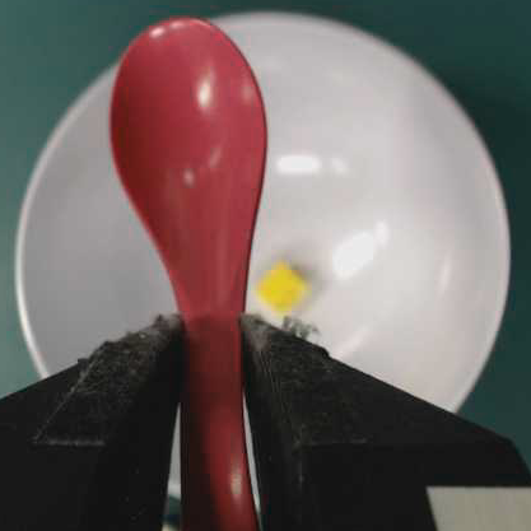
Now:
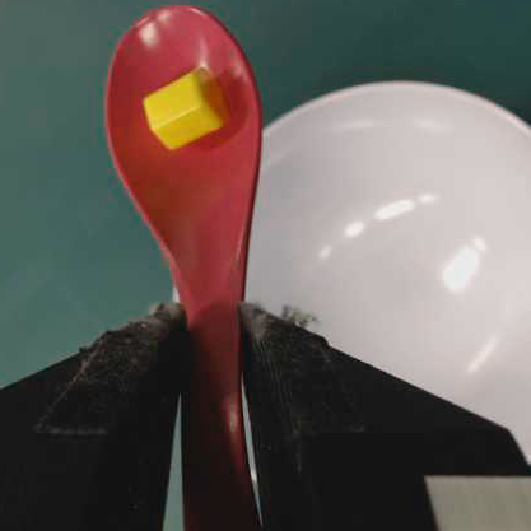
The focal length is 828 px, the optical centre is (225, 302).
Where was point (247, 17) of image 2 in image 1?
out of view
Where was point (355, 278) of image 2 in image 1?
hidden
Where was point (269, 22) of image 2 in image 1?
out of view
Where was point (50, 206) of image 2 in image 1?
out of view
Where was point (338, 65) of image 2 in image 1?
out of view
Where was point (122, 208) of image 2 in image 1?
out of view
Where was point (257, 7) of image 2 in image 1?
out of view
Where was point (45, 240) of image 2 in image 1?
out of view
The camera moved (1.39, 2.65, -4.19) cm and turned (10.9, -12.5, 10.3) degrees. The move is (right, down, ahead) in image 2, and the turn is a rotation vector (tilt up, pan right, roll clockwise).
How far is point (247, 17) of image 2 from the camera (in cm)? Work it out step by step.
Same point in image 1: out of view, so can't triangulate
Depth ≈ 40.8 cm
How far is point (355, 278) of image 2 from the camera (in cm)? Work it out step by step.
Same point in image 1: hidden, so can't triangulate
Depth ≈ 33.9 cm
